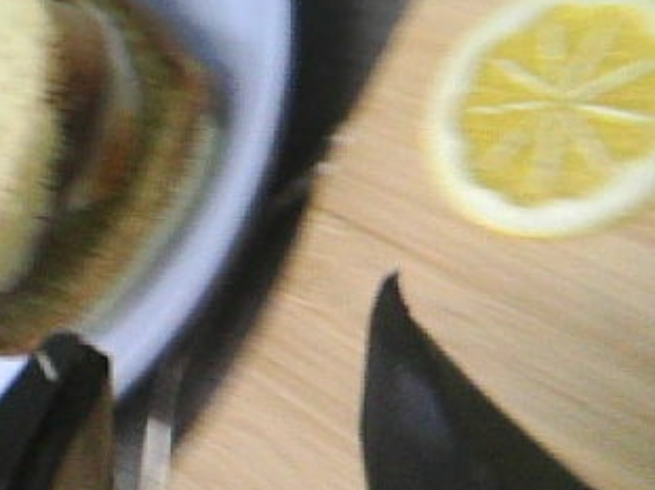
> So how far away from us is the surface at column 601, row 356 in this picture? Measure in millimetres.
221 millimetres
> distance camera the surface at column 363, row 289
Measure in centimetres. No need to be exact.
25 centimetres
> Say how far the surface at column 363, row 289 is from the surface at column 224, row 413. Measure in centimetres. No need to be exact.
5 centimetres
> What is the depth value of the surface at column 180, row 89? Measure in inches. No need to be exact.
11 inches
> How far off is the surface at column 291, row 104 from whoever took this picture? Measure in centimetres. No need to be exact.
28 centimetres
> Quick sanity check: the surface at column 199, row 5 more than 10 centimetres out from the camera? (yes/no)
Yes
